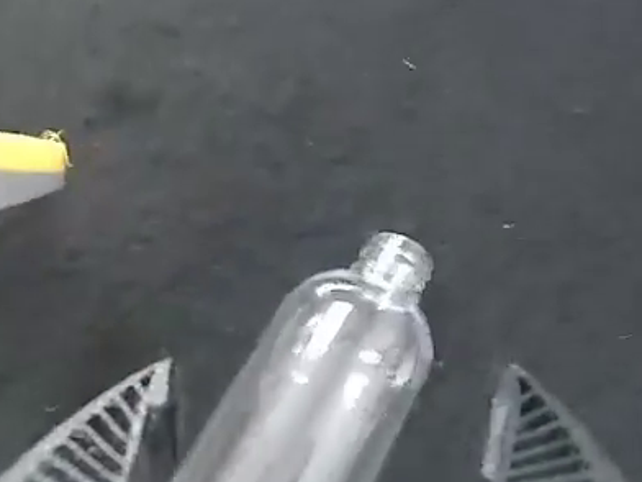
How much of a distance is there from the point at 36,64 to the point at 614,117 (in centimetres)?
20.1

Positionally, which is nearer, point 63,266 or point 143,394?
point 143,394

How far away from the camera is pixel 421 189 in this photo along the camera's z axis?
23.7 centimetres

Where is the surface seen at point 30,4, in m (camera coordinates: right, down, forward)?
(-0.114, -0.093, 0.288)

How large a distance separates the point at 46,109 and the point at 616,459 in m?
0.21

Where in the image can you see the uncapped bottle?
(298, 430)

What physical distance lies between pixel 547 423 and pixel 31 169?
0.12 m

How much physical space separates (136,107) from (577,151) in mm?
147

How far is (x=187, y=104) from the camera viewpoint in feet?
0.85

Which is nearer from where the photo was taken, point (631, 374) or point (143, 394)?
point (143, 394)

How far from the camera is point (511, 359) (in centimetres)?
21.1

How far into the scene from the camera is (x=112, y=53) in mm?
273

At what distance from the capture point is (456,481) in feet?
0.65

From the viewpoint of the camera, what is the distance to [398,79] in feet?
0.84

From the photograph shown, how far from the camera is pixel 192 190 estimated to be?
0.24m

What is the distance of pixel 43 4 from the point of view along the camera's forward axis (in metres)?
0.29

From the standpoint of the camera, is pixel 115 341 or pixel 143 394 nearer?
pixel 143 394

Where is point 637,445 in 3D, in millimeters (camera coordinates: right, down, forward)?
(81, 53, 199)
